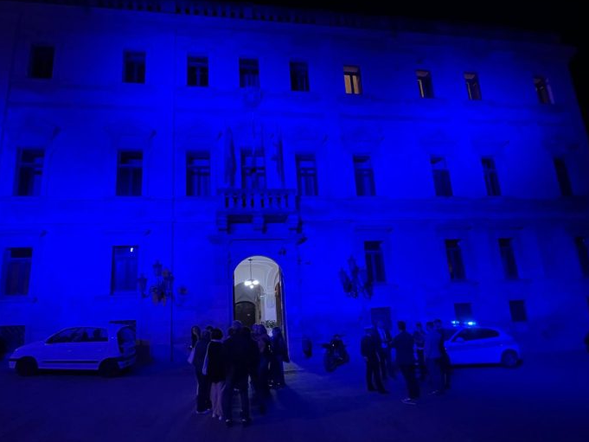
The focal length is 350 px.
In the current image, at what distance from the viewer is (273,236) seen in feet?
48.3

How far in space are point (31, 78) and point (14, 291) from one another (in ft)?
30.2

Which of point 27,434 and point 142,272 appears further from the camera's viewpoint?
point 142,272

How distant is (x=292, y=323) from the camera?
14.2 metres

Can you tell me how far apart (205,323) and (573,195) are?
62.6 feet

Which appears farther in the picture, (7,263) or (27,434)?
(7,263)

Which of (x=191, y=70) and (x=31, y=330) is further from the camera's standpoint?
(x=191, y=70)

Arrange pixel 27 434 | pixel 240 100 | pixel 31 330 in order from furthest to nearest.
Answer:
pixel 240 100 > pixel 31 330 > pixel 27 434

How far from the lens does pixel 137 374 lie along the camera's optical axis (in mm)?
11210

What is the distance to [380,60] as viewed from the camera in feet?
59.5

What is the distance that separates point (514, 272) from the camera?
17374 mm

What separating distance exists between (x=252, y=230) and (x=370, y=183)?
624 centimetres

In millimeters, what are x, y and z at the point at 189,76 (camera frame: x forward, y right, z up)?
(16121, -5028, 6900)

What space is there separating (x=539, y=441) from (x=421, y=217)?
1119 centimetres

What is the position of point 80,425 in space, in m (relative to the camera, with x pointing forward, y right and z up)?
(6.39, -4.10, -3.92)

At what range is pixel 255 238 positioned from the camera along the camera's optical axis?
572 inches

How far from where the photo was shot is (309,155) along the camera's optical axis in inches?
645

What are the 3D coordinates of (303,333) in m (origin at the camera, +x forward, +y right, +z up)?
(14.23, 0.31, -4.56)

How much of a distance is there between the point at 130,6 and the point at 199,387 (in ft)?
55.2

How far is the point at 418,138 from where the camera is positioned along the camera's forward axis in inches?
689

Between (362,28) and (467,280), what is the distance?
13413 mm

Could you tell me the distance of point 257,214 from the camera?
14.1 m

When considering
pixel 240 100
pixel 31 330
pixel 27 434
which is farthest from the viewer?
pixel 240 100
